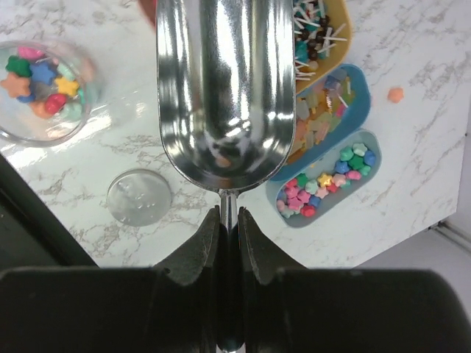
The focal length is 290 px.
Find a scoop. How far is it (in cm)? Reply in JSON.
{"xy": [226, 69], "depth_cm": 11.5}
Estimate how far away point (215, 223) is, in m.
0.118
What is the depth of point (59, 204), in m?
0.372
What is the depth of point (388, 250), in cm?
69.3
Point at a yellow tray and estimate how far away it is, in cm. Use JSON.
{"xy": [337, 12], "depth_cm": 34.6}
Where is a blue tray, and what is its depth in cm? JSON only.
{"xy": [354, 118], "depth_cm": 42.5}
